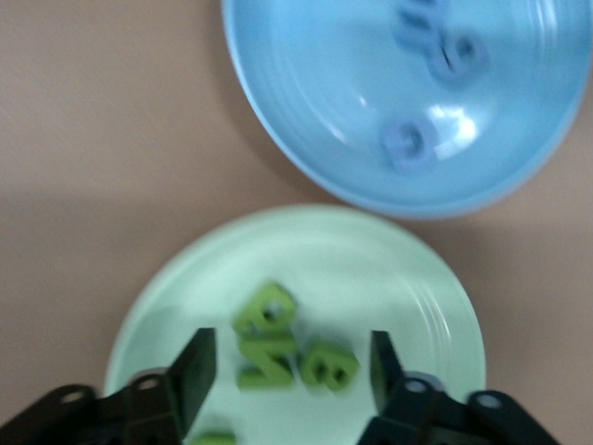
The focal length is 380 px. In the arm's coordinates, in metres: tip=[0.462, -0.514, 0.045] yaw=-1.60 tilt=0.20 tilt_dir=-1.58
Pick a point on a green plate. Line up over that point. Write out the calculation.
Green plate: pixel (392, 268)
Where the gripper would land: (281, 320)
Gap right in the image ≈ 0.065 m
Gap up in the image ≈ 0.026 m
Image right, in the arm's axes = (cos(yaw), sin(yaw)) = (cos(-1.60), sin(-1.60)) = (-0.029, -1.000)
Image up, in the arm's axes = (-sin(yaw), cos(yaw)) = (1.000, -0.029)
Move = gap right × image right + gap up × image up = 0.065 × (-0.029, -1.000) + 0.026 × (1.000, -0.029) = (0.024, -0.066) m
Goal = tip + move = (0.462, -0.514) + (0.024, -0.066) = (0.486, -0.580) m
Length of the move = √(0.024² + (-0.066)²) = 0.070 m
Lined up before moving (within 0.02 m)? 0.070 ≥ 0.02, so no
